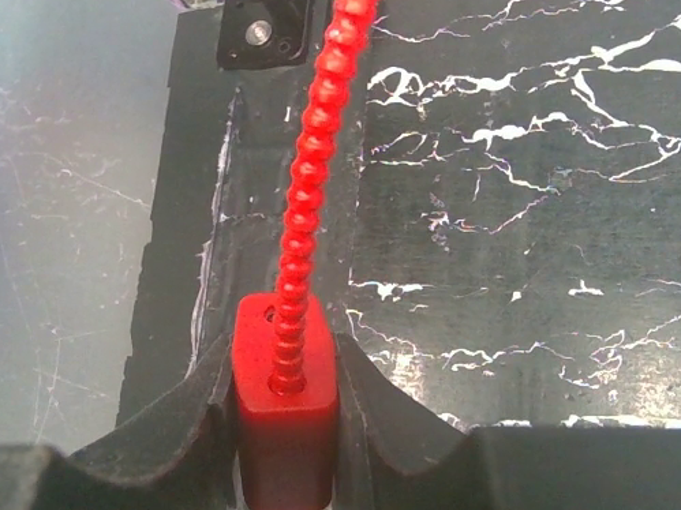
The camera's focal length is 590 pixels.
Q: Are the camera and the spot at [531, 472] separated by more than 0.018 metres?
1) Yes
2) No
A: 1
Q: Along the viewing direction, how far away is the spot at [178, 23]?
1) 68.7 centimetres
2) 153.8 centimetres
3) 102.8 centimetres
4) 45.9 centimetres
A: 4
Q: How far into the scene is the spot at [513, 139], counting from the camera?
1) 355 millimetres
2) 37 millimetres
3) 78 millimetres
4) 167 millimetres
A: 1
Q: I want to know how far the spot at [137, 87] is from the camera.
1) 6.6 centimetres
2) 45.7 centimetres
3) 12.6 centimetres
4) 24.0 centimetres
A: 2
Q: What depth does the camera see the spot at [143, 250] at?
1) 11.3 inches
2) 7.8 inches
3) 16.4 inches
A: 3
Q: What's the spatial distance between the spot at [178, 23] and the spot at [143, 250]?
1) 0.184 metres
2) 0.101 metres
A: 1
